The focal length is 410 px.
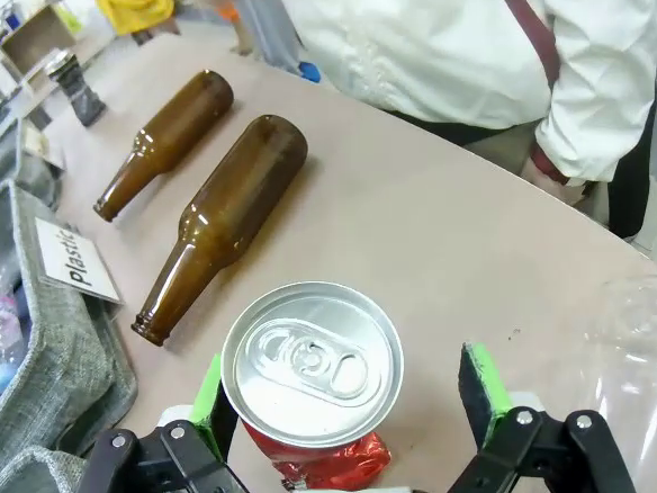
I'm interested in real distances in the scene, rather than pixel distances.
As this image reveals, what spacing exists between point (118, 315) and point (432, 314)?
0.254m

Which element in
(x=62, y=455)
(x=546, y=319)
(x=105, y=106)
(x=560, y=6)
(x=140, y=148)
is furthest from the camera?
(x=105, y=106)

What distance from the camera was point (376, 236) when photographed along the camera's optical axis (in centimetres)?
27.7

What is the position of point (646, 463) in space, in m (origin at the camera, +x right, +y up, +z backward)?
(0.162, -0.110, -0.141)

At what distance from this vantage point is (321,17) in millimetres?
370

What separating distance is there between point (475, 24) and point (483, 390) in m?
0.316

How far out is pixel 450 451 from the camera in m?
0.185

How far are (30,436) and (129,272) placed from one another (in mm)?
174

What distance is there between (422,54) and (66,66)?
532 mm

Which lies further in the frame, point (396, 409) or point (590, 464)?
point (396, 409)

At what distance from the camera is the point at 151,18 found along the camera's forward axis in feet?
6.131

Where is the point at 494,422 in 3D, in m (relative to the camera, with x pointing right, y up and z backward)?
(0.047, -0.050, -0.101)

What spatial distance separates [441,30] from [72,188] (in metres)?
0.491

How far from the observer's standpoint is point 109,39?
1621 millimetres

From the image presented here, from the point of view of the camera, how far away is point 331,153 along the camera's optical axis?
341 mm

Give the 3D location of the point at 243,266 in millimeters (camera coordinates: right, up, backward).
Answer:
(-63, -15, -300)

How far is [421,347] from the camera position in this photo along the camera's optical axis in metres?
0.223

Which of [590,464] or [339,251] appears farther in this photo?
[339,251]

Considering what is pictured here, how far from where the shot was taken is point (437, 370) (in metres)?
0.212

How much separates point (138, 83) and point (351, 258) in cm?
55.7

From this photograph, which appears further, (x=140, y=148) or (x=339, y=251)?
(x=140, y=148)

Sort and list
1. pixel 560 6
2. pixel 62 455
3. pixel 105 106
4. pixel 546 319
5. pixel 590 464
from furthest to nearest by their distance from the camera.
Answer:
pixel 105 106, pixel 560 6, pixel 546 319, pixel 62 455, pixel 590 464

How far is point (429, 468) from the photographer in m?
0.183
